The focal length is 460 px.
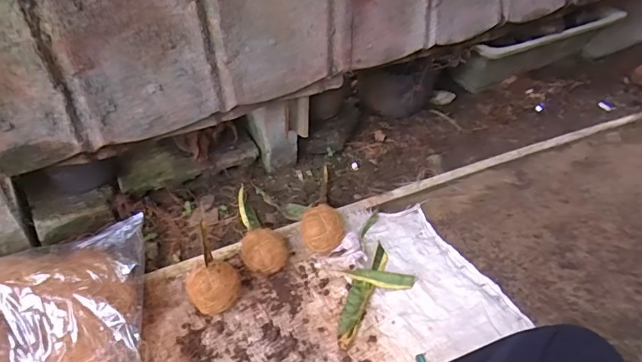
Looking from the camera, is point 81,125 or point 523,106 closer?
point 81,125

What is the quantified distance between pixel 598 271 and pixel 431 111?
1.697ft

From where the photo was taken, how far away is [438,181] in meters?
1.028

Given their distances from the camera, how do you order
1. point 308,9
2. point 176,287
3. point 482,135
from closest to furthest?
point 308,9, point 176,287, point 482,135

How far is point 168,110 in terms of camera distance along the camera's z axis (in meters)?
0.681

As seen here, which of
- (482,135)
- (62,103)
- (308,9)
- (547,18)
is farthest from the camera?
(482,135)

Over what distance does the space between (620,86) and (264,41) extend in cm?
116.0

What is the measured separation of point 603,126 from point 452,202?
51.9 cm

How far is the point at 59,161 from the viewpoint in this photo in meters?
0.640

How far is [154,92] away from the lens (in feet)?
2.156

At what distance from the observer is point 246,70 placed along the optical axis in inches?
27.97

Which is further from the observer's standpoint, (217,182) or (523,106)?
(523,106)

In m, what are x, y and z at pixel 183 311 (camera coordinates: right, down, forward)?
(-0.231, 0.220, 0.772)

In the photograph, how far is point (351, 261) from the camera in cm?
87.5

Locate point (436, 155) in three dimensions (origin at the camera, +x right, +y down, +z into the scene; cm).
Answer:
(27.2, -6.1, 107.7)

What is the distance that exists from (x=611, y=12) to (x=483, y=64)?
1.236 feet

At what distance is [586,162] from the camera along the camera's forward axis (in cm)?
114.9

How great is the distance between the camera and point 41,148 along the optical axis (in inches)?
24.71

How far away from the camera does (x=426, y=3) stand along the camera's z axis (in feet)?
2.609

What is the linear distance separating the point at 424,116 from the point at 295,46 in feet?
1.760

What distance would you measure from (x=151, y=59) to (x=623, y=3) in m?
1.156

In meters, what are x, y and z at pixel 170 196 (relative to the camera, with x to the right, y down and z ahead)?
(-0.306, 0.031, 0.930)

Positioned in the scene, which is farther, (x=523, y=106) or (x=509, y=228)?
(x=523, y=106)
